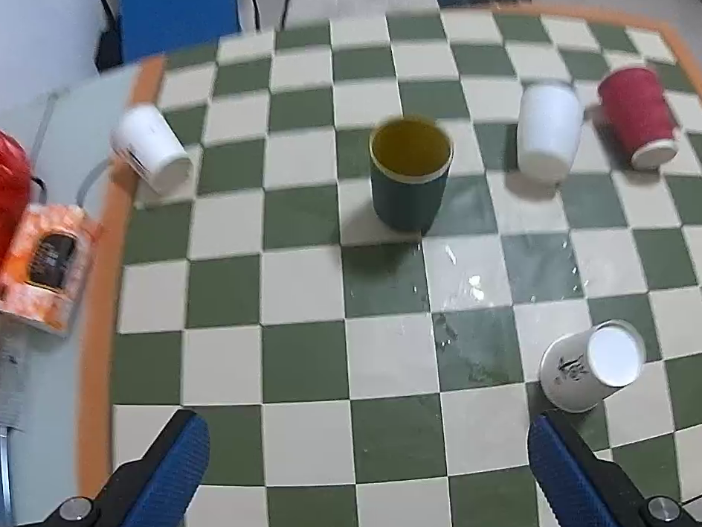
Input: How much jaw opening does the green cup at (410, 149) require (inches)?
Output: 2.5 inches, roughly.
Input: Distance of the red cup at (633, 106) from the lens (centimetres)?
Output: The camera is 44.0 centimetres from the red cup at (633, 106).
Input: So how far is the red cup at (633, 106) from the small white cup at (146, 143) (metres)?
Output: I get 0.558 metres.
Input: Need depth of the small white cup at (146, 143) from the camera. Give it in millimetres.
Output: The depth is 442 millimetres.
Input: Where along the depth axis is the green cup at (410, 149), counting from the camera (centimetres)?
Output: I'd estimate 40.1 centimetres.
